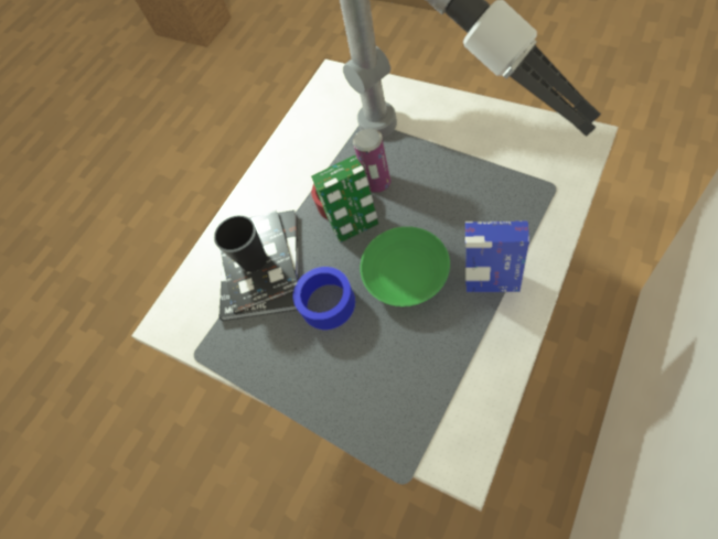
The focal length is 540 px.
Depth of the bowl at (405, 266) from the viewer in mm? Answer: ~970 mm
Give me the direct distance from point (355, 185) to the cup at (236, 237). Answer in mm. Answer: ~243 mm
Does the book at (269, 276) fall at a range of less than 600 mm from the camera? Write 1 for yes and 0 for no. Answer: 0
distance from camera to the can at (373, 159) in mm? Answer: ~967 mm
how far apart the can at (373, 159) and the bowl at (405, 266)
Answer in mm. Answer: ~202 mm
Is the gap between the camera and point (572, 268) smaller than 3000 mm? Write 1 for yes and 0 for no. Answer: 1
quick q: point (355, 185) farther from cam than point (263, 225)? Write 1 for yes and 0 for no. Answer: 0
